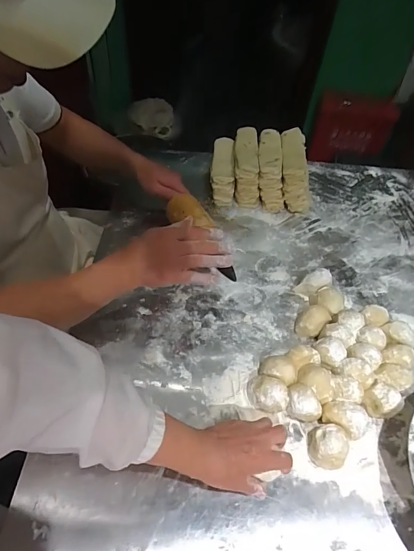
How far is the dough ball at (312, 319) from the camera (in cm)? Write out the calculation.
Endpoints: (324, 307), (298, 336)
True size ≈ 7.1 cm
Size in pixels = √((324 − 298)² + (336 − 307)²) = 39 px
Focal length ≈ 360 px
Distance from the camera = focal length × true size ÷ size in pixels = 360 × 7.1 ÷ 39 = 65.5 cm
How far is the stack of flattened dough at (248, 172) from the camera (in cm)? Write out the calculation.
Endpoints: (246, 127), (247, 207)
True size ≈ 19.7 cm
Size in pixels = √((247 − 246)² + (207 − 127)²) = 80 px
Distance from the camera = focal length × true size ÷ size in pixels = 360 × 19.7 ÷ 80 = 88.7 cm
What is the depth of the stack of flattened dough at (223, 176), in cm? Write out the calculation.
Endpoints: (222, 137), (222, 207)
True size ≈ 17.1 cm
Size in pixels = 207 − 137 = 70 px
Distance from the camera = focal length × true size ÷ size in pixels = 360 × 17.1 ÷ 70 = 87.9 cm
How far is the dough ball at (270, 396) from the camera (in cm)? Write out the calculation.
Endpoints: (247, 393), (288, 393)
True size ≈ 6.4 cm
Size in pixels = 288 − 247 = 41 px
Distance from the camera = focal length × true size ÷ size in pixels = 360 × 6.4 ÷ 41 = 56.2 cm
